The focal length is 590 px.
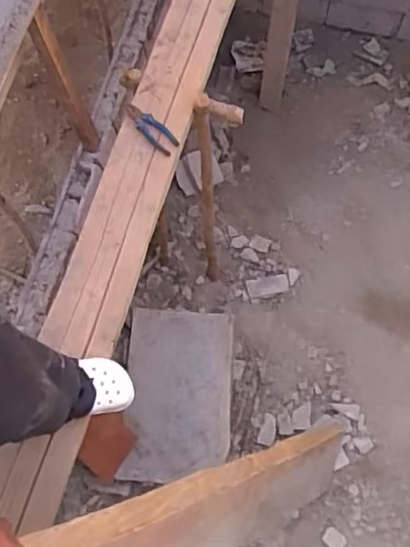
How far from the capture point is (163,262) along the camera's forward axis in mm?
2891

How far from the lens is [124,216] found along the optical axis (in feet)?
4.754

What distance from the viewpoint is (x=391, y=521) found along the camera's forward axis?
2.529 meters

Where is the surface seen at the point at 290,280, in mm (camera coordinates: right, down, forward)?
(401, 13, 2878)

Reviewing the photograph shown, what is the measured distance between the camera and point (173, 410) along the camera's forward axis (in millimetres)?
2571

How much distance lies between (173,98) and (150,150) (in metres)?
0.162

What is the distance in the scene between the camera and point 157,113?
1.533 m

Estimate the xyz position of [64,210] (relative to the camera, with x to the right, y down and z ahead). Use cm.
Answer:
(-49.2, -22.8, 201.8)

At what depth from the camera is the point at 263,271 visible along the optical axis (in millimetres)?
2912

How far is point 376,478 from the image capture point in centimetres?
259.4

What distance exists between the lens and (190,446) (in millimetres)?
2532

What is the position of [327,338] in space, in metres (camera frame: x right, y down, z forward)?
(0.539, 0.268, 2.733)

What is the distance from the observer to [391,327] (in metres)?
2.729

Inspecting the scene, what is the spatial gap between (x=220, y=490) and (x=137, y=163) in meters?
0.772
